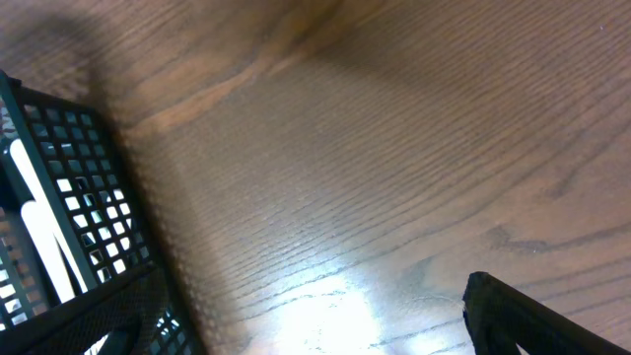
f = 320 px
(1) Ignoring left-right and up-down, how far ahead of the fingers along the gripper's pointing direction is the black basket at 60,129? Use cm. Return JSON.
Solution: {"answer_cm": 13.3}
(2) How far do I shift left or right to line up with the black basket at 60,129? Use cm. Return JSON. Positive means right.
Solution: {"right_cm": -17.0}
